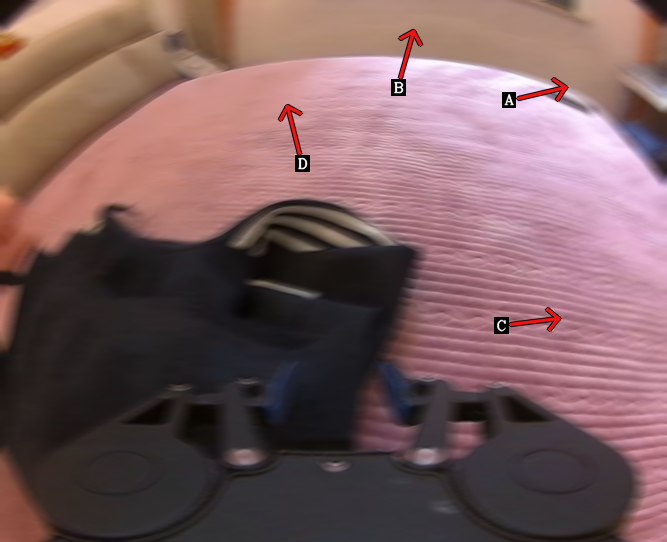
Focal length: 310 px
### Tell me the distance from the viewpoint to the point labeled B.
1193 millimeters

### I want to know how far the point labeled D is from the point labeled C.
658 millimeters

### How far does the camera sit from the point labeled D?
604 millimeters

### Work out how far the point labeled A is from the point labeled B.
895 millimeters

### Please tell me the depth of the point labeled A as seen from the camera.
1077 millimeters

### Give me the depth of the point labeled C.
224 millimeters

